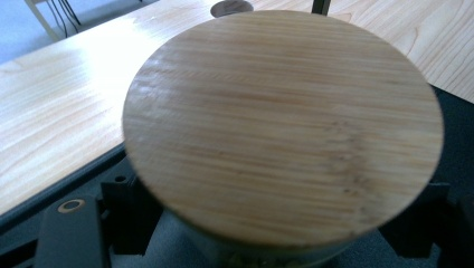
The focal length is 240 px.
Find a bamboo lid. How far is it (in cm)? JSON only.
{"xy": [283, 126], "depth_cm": 4.5}
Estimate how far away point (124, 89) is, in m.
0.207
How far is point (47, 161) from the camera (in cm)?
16.6
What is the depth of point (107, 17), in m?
1.512
